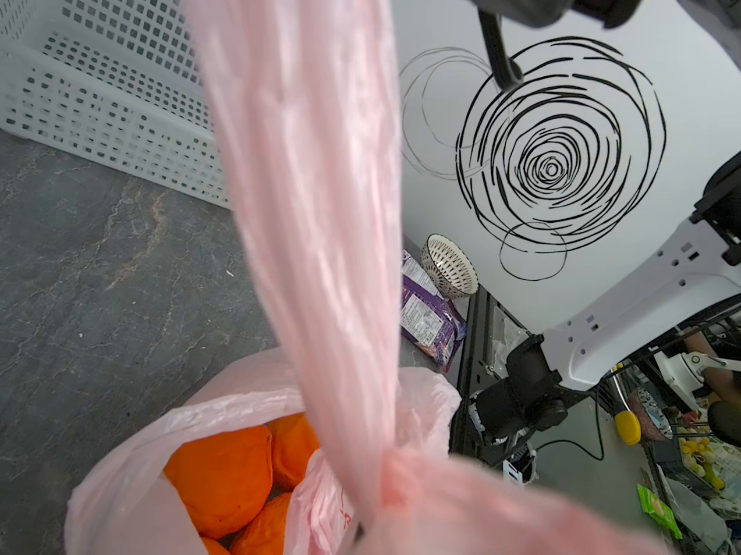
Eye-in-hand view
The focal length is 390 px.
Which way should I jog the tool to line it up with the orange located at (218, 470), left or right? left
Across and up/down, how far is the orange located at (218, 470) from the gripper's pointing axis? left by 106 mm, down by 122 mm
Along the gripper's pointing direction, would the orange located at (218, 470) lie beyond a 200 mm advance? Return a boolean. false
